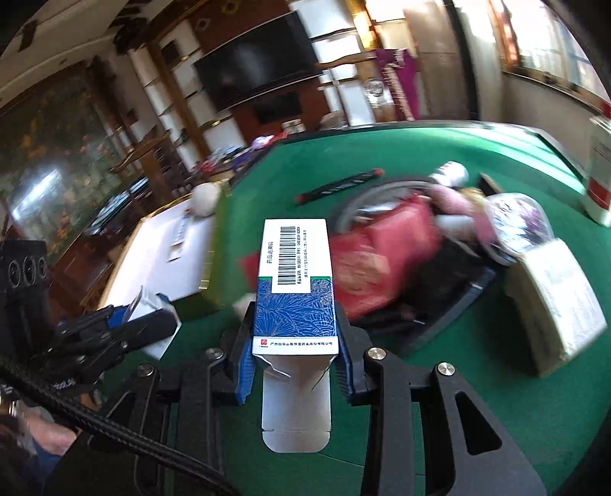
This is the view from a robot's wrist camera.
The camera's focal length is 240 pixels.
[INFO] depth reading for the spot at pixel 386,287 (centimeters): 18.0
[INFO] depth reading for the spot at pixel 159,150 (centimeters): 256.8
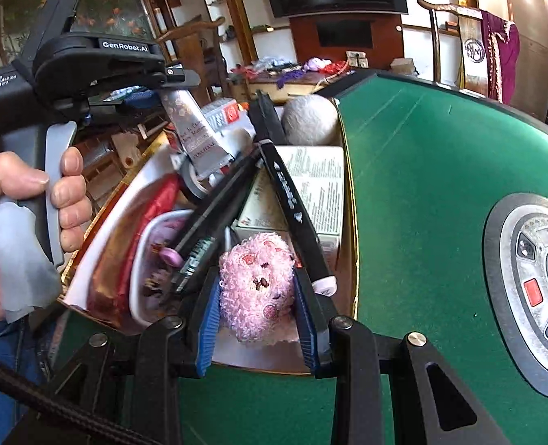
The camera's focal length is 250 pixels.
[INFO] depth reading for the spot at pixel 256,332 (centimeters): 10.4
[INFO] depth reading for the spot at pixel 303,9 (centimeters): 157.9
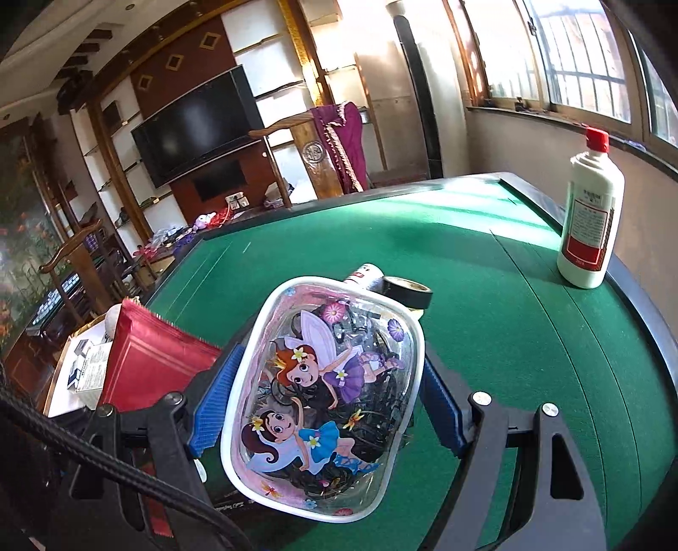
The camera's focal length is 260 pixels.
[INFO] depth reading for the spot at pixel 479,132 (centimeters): 135.6
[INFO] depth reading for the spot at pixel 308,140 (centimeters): 102.3
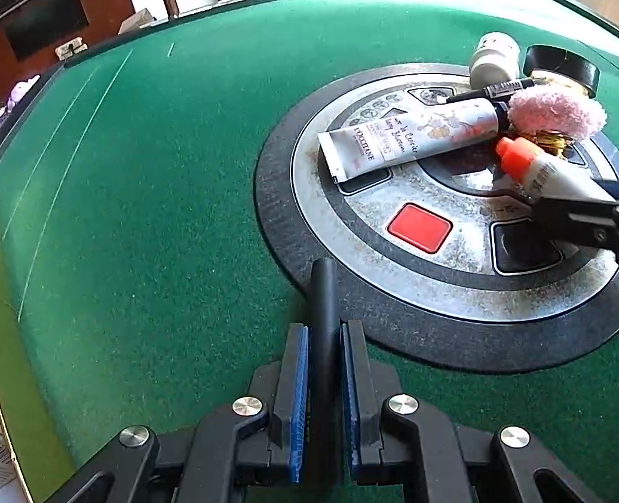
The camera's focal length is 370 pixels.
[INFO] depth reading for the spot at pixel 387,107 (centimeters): 21.9
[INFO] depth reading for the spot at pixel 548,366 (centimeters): 11.3
